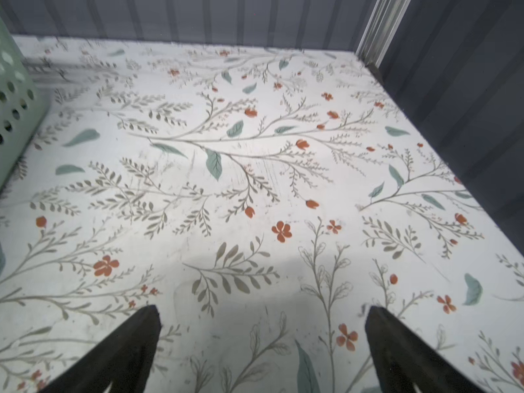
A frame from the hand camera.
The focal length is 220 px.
Q: Moving forward 8 centimeters along where it's aimed, does the hand stay short of the pale mint-green perforated plastic basket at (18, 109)?
A: Yep
Q: Need to align with the pale mint-green perforated plastic basket: what's my horizontal and vertical correction?
A: 23.0 centimeters left; 6.2 centimeters up
